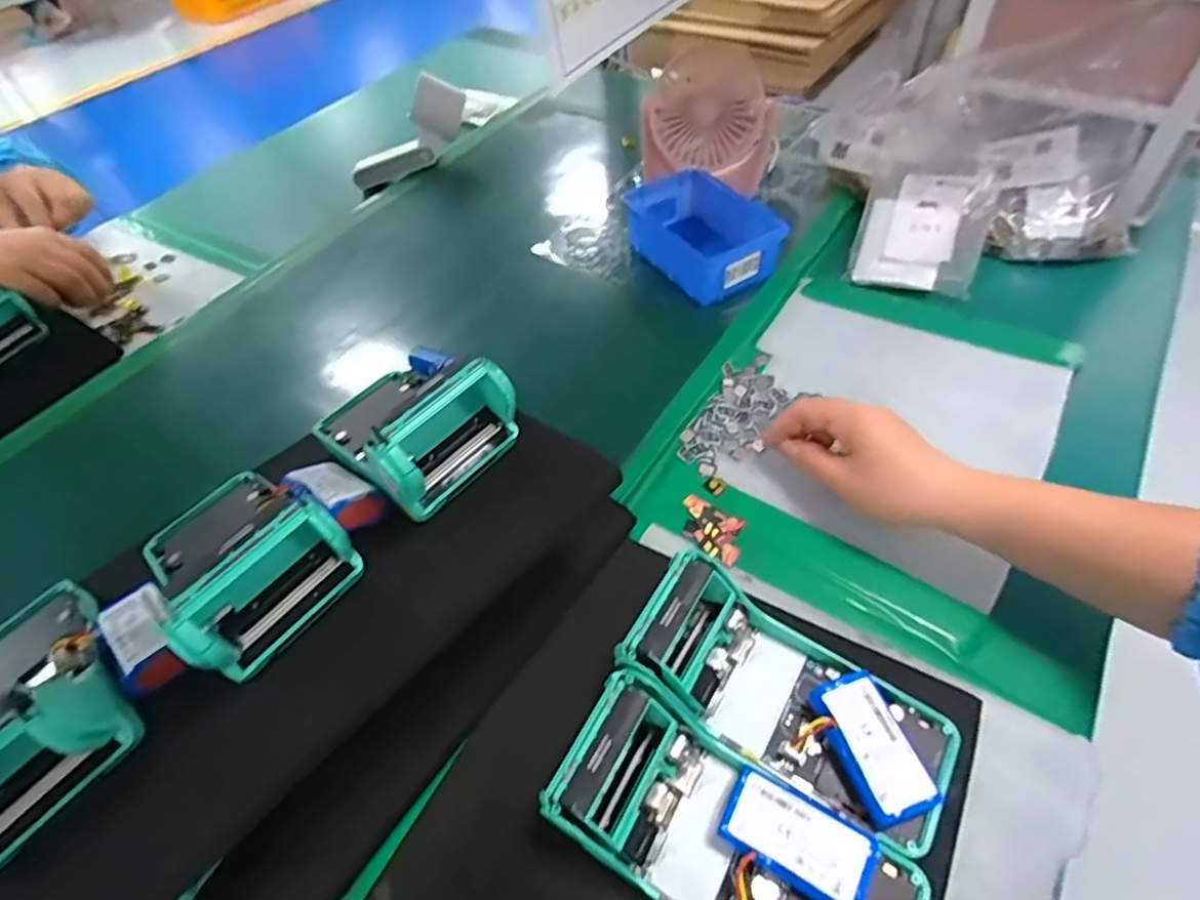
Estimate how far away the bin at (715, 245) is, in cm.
61.0
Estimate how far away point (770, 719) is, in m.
0.308
